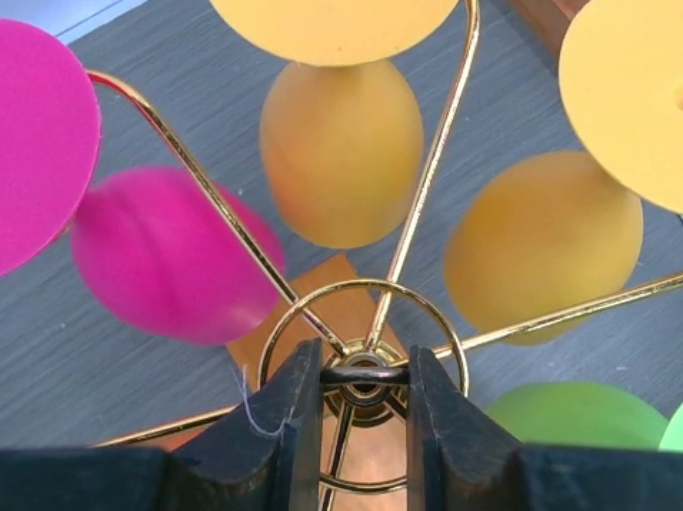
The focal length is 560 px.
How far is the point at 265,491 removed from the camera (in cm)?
6.5

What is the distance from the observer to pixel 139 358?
463 mm

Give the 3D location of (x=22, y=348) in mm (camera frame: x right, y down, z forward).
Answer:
(-262, 77, 466)

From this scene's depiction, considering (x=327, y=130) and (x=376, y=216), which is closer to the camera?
(x=327, y=130)

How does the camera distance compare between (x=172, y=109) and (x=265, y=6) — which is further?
(x=172, y=109)

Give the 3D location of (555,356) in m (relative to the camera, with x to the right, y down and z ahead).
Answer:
(0.182, 0.086, 0.462)

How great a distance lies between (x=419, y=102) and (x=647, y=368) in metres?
0.311

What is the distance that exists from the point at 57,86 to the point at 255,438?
117 millimetres

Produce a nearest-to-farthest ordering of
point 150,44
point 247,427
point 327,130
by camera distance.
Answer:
point 247,427 → point 327,130 → point 150,44

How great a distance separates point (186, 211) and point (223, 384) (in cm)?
26.6

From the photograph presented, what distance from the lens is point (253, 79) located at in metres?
0.527

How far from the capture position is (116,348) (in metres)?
0.466

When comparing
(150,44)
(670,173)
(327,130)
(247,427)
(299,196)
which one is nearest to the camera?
(247,427)

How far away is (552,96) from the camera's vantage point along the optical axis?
1.717 ft

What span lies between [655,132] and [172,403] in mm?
411

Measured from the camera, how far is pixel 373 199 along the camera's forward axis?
0.257 m

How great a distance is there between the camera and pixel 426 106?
52.1 centimetres

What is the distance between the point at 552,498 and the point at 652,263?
51.8 cm

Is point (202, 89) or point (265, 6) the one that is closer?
point (265, 6)

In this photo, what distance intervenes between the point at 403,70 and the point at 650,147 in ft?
1.365

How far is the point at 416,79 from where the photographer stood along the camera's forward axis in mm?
528

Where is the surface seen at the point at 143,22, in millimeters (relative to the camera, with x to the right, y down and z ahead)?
(-183, -216, 542)

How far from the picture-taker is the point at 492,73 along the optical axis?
52.9 centimetres
